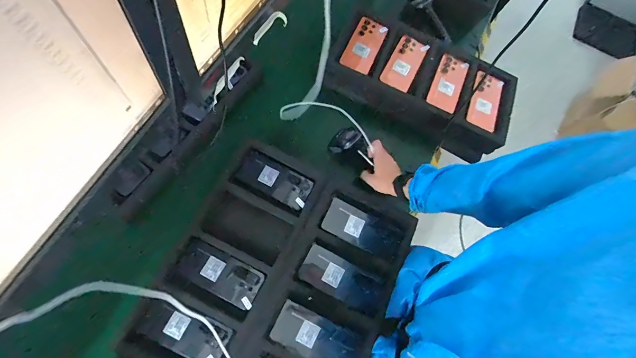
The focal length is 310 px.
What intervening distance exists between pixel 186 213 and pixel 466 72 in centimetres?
75.7

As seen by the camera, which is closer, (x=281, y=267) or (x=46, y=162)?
(x=46, y=162)

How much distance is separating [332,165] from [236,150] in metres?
0.227

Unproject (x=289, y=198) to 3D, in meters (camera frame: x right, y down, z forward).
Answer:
(-0.063, 0.045, 0.712)

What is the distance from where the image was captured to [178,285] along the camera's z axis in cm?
62.5

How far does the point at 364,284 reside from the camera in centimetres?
64.5

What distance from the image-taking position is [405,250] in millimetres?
668

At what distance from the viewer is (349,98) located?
819 millimetres

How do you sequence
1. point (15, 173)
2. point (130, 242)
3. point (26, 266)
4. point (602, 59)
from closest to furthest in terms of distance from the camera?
point (15, 173) < point (26, 266) < point (130, 242) < point (602, 59)

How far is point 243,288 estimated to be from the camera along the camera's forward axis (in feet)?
2.131

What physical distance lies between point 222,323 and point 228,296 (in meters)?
0.051

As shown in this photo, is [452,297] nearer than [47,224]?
No

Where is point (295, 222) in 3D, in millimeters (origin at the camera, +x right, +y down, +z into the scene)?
(-49, 95, 690)

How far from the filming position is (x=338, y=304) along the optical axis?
633mm

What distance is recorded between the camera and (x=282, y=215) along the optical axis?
698mm

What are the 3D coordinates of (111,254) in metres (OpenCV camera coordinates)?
(-0.389, 0.142, 0.600)

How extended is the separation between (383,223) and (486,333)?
382mm

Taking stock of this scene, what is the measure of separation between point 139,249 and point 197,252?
10.7cm

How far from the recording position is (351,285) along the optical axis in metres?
0.646

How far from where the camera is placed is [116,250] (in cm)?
60.7

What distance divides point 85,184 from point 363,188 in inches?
21.27

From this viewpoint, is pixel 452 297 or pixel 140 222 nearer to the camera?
pixel 452 297

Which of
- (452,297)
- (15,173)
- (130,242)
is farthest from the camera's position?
(130,242)
